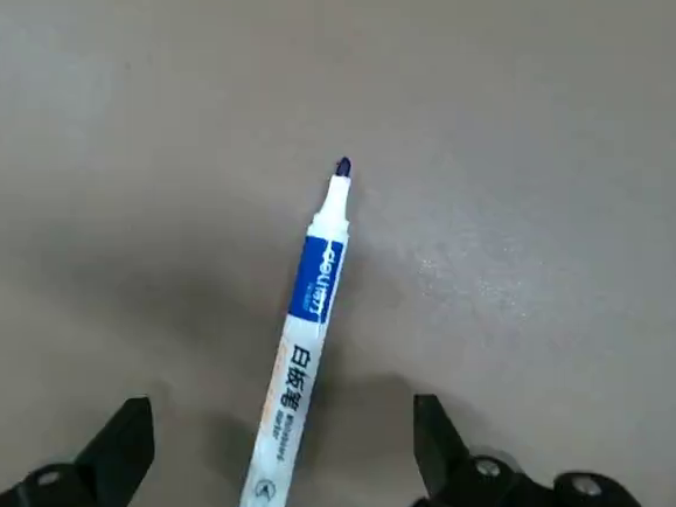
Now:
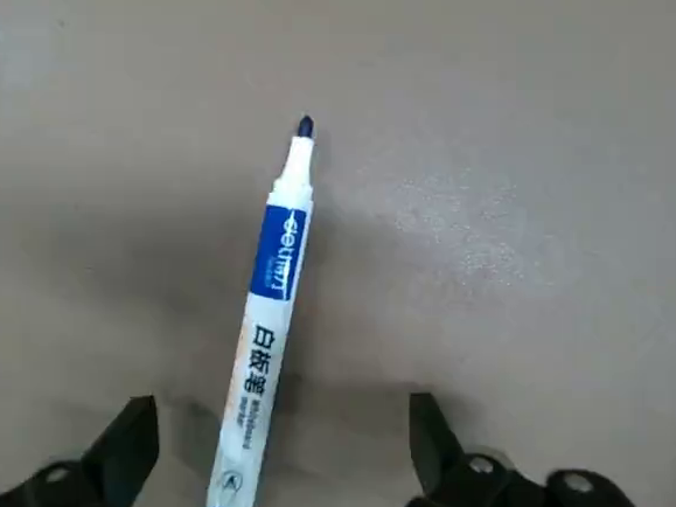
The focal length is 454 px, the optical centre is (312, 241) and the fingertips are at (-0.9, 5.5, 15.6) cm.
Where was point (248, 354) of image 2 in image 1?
[285, 372]
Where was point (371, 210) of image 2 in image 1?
[400, 244]
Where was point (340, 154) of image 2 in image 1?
[372, 193]
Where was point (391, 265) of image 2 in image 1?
[417, 294]
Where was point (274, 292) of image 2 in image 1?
[311, 315]
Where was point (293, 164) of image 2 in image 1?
[332, 200]
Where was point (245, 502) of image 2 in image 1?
out of view
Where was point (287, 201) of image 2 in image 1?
[325, 233]
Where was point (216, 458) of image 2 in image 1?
[250, 468]
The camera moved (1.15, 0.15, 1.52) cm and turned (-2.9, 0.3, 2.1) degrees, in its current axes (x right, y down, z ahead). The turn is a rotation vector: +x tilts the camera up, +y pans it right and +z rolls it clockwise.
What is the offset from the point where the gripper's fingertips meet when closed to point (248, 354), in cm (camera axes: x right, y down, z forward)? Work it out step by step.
Same point in image 1: (285, 372)
Lens distortion: small
Without the rotation = (285, 372) rotated by (2.9, -0.3, -2.1) degrees = (287, 348)
Disparity in x = 287 - 248 = 39 px
Pixels from centre = 287 - 312 = -25 px
Depth = (focal length × move right - pixels from centre × move ahead) / disparity = (454 × 1.15 - (-25) × 1.52) / 39 = (522.1 - (-38)) / 39 = 560.1 / 39 = 14.4 cm
Right of the camera = (x - centre x) × depth / focal length = (248 - 312) × 14.4 / 454 = -2.0 cm
Down from the camera = (y - centre y) × depth / focal length = (354 - 241) × 14.4 / 454 = 3.6 cm
From the fingertips = (right, down, depth) - fingertips = (-2.0, 3.6, 14.4) - (-0.9, 5.5, 15.6) = (-1.1, -1.9, -1.2) cm
Would closing now pinch that exact spot? no
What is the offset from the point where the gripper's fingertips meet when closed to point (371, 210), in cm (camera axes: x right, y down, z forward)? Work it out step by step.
Same point in image 1: (400, 244)
Lens distortion: small
Without the rotation = (400, 244) rotated by (2.9, -0.3, -2.1) degrees = (397, 218)
Disparity in x = 397 - 371 = 26 px
Pixels from centre = 397 - 312 = 85 px
Depth = (focal length × move right - pixels from centre × move ahead) / disparity = (454 × 1.15 - 85 × 1.52) / 26 = (522.1 - 129.2) / 26 = 392.9 / 26 = 15.1 cm
Right of the camera = (x - centre x) × depth / focal length = (371 - 312) × 15.1 / 454 = 2.0 cm
Down from the camera = (y - centre y) × depth / focal length = (210 - 241) × 15.1 / 454 = -1.0 cm
From the fingertips = (right, down, depth) - fingertips = (2.0, -1.0, 15.1) - (-0.9, 5.5, 15.6) = (2.9, -6.5, -0.5) cm
Would closing now pinch that exact spot? no
